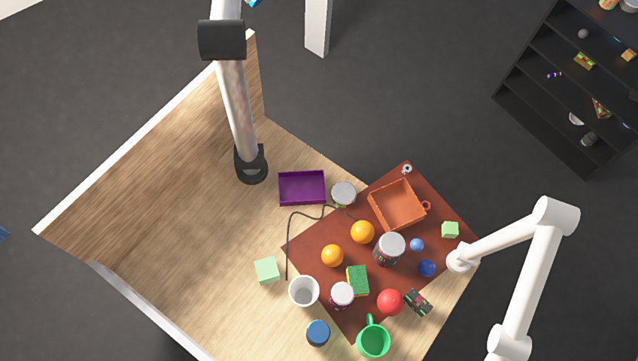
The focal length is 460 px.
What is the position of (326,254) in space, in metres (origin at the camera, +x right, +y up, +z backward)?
(0.024, -0.227, -1.394)

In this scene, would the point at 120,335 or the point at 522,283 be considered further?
the point at 120,335

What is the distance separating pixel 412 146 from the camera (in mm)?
2435

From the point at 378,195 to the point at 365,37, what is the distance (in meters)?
1.496

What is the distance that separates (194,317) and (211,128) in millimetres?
570

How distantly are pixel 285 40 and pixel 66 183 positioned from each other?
1.419m

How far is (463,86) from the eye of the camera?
8.574ft

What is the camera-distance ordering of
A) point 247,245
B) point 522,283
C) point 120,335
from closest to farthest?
point 522,283 → point 247,245 → point 120,335

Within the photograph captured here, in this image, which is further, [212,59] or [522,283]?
[212,59]

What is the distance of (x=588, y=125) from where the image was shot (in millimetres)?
2165

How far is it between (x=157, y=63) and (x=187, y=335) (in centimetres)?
176.9

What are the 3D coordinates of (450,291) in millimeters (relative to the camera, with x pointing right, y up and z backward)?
(410, -346, -1421)

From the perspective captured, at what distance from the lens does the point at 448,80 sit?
8.612 ft

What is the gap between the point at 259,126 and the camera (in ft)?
5.388

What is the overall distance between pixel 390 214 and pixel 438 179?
3.053ft

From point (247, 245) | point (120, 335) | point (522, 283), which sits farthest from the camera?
point (120, 335)

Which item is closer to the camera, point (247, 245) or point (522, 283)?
point (522, 283)

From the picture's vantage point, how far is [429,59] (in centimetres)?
268.4

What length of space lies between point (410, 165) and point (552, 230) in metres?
0.768

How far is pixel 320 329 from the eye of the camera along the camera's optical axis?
1.268 metres

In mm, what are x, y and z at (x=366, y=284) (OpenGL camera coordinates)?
(142, -315, -1379)

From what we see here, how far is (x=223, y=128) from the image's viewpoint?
1472mm

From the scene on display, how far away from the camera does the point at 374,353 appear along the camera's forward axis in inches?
52.45
